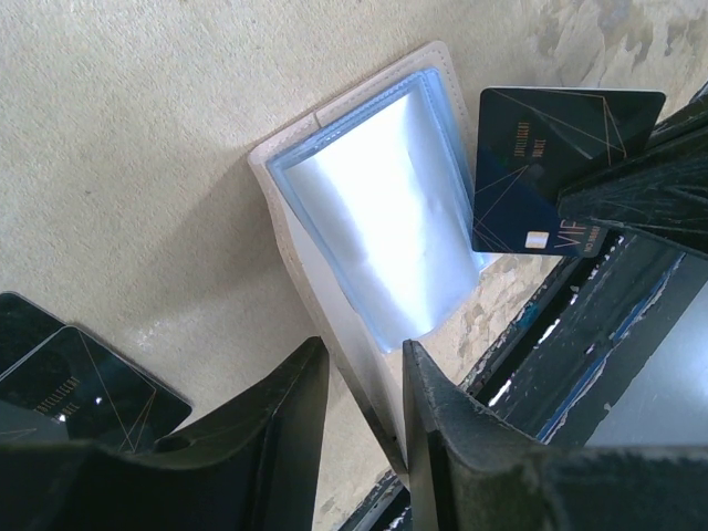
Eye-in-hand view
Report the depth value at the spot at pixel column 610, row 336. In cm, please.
29.3 centimetres

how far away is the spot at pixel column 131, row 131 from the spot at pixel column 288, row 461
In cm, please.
10.7 centimetres

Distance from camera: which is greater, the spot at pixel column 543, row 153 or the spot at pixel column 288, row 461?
the spot at pixel column 543, row 153

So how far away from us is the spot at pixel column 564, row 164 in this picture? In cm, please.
16.2 centimetres

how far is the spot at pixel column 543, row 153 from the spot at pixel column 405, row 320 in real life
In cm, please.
8.7 centimetres

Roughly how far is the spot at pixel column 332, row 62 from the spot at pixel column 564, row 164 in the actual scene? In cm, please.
8.8 centimetres

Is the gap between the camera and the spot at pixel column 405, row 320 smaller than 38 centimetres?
yes

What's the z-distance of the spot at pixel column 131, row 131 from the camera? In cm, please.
14.1 centimetres

